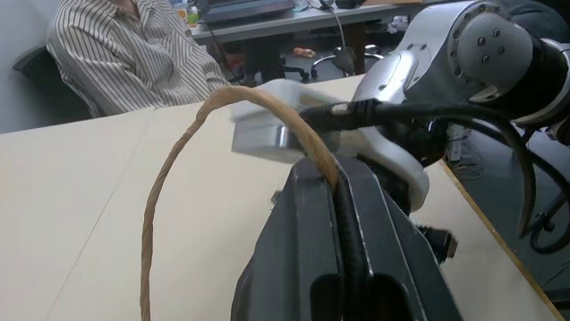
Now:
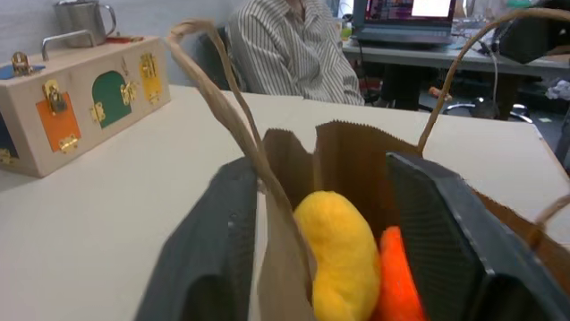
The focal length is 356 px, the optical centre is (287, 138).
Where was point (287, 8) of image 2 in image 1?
[114, 8]
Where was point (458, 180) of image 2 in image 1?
on the gripper
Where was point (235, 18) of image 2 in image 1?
[54, 34]
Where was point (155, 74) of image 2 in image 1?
out of view
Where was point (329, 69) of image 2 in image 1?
[185, 62]
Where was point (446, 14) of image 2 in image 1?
out of view
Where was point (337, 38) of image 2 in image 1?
[183, 26]
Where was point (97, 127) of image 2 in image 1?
out of view
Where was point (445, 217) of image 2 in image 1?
on the gripper
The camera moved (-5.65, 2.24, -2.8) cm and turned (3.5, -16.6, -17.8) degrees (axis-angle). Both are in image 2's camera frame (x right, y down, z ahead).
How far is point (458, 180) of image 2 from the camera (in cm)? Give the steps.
Match in image 1: it moves with the camera, so can't triangulate
Depth ~ 7.5 cm
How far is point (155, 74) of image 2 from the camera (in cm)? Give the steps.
Match in image 1: out of view, so can't triangulate
Depth ~ 82.4 cm
